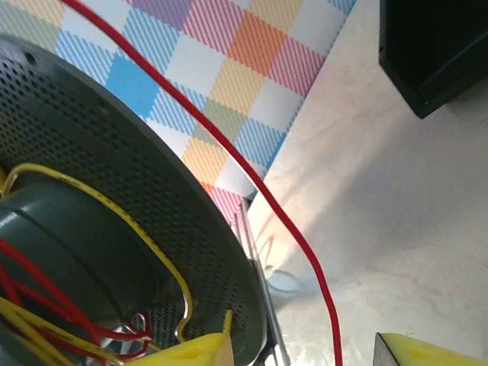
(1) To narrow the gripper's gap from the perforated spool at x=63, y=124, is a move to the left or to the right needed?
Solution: left
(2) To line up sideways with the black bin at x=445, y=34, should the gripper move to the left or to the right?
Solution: right
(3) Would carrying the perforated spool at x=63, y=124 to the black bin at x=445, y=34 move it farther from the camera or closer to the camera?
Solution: farther
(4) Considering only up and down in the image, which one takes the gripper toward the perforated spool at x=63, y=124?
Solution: up
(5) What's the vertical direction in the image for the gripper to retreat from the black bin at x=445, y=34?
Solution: down
